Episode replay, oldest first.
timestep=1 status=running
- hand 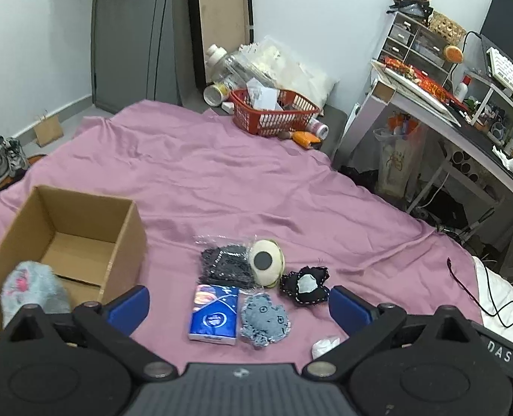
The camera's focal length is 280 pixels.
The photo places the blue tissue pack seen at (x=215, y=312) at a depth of 28.9 cm.
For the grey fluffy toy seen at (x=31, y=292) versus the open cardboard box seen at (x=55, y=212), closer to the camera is the grey fluffy toy.
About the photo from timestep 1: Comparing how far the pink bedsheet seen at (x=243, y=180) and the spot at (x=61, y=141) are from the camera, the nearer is the pink bedsheet seen at (x=243, y=180).
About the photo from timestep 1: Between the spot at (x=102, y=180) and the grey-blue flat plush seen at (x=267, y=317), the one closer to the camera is the grey-blue flat plush seen at (x=267, y=317).
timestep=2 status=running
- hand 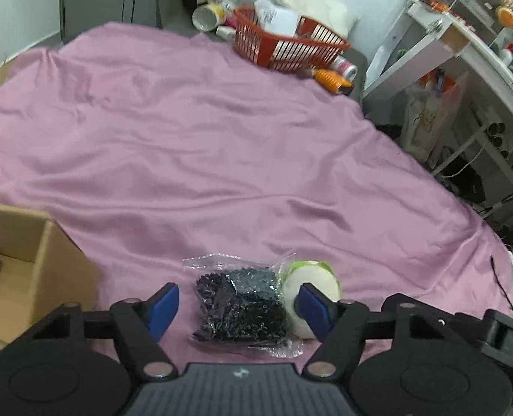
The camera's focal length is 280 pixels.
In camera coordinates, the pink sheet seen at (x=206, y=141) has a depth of 27.8 cm.
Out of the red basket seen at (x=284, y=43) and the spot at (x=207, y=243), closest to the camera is the spot at (x=207, y=243).
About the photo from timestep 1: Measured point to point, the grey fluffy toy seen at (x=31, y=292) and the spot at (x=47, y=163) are 30.6 cm apart.
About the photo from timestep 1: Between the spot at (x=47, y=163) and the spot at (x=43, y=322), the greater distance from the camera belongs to the spot at (x=47, y=163).
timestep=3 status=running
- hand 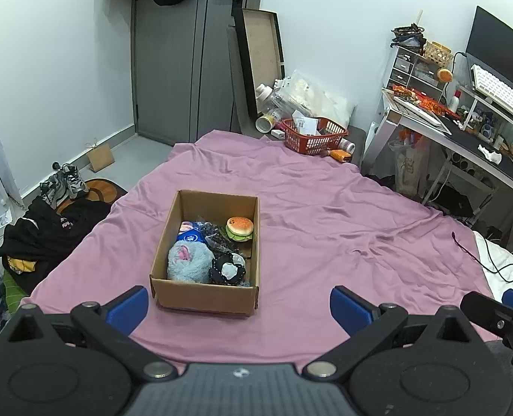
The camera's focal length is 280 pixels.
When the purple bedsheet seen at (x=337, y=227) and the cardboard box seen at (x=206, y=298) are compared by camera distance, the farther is the purple bedsheet.
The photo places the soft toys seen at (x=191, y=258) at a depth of 42.7 cm.
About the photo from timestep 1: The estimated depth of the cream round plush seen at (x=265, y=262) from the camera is 34.9 cm.
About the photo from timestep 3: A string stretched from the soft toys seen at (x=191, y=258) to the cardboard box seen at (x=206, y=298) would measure 7.6 cm.
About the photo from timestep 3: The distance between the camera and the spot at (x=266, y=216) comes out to 59.8 cm.
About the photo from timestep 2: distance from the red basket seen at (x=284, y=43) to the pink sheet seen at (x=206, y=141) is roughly 23.0 cm
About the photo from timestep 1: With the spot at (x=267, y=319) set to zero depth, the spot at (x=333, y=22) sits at 47.4 cm.
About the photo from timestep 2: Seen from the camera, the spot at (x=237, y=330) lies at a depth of 17.4 cm.
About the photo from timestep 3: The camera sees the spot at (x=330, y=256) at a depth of 53.1 cm.
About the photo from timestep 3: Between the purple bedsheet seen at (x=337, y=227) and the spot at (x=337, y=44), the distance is 84.9 cm.
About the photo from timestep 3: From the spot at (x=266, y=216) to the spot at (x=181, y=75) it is 114.1 cm.
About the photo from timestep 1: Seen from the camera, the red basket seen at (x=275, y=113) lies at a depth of 58.9 cm.
